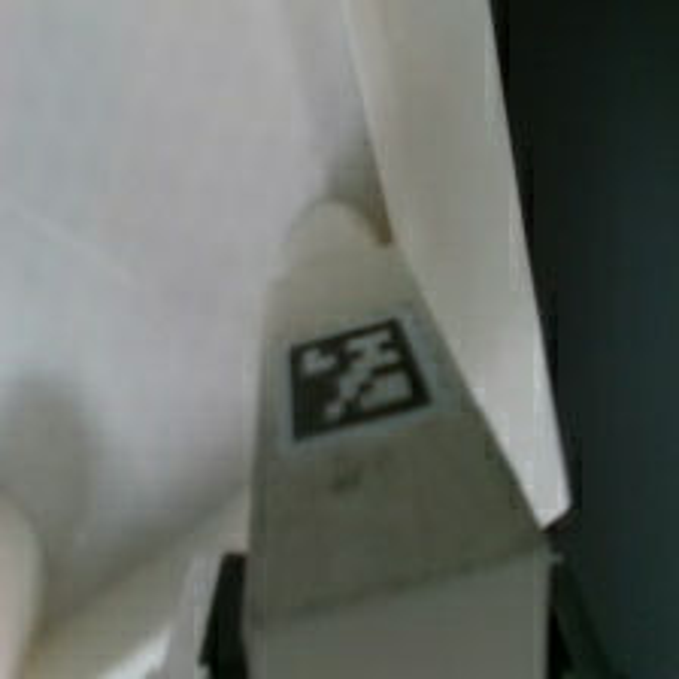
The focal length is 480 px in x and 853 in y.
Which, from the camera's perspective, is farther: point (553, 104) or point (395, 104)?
point (553, 104)

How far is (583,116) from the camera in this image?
0.131 m

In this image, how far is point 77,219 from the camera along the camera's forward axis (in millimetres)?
131

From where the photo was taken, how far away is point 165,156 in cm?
12.8

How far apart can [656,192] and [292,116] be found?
0.103m

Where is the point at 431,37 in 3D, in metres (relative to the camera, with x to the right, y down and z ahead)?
(0.018, -0.034, 0.098)

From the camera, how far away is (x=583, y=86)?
0.129 meters

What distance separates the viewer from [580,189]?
135 millimetres

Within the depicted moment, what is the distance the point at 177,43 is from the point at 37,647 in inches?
4.46

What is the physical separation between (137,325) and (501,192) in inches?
3.95

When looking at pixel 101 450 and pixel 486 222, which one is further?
pixel 101 450

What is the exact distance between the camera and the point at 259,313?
13.8 centimetres

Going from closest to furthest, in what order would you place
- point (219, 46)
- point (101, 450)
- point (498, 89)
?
point (498, 89)
point (219, 46)
point (101, 450)

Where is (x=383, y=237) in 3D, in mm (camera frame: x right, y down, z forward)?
(11, -15, 133)

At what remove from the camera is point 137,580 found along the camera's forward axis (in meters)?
0.150

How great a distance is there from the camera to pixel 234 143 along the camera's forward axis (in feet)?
0.421

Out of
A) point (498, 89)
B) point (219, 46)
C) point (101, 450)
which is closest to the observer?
point (498, 89)

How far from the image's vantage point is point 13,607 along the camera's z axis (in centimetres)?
13.7

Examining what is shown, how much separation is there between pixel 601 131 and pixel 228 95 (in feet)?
0.332

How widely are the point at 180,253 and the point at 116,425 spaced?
3.7cm

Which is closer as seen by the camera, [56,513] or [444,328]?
[444,328]

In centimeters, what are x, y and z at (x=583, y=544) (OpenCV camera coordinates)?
(7.9, 3.9, 15.9)
